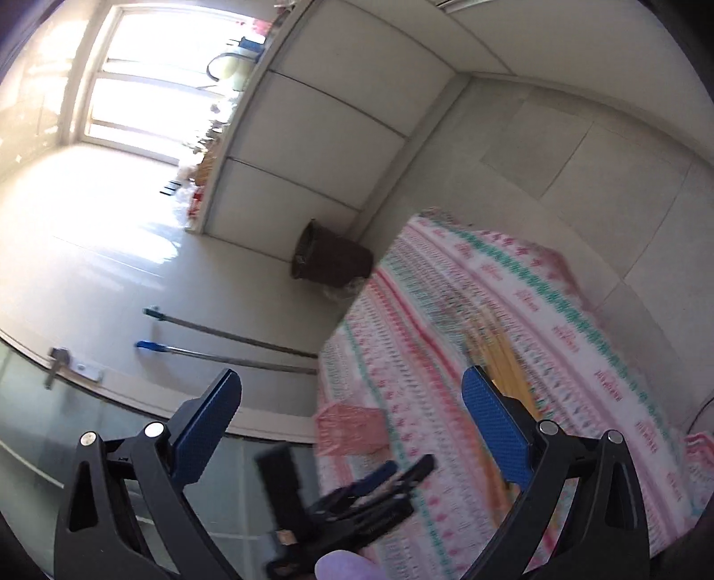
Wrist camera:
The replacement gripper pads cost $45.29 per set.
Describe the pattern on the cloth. The cloth is whitish with pink and green stripes and rows of small pink motifs.
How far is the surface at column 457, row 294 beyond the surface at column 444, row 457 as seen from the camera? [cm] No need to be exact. Approximately 7 centimeters
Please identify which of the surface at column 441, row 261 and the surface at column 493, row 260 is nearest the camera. The surface at column 493, row 260
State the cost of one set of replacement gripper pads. One set of replacement gripper pads costs $45.29.
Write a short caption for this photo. Gripper above a patterned cloth indoors
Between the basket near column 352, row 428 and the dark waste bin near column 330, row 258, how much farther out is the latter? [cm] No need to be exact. Approximately 67 centimeters
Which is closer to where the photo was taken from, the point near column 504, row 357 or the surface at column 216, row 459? The point near column 504, row 357
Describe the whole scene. A tilted view shows a tiled room with a patterned cloth spread out below a gripper with blue-padded fingers. Thin sticks and a small pink container rest on the cloth, and a dark bin stands near the wall. Bright light comes in through a window at the upper left, and two long poles lean nearby.
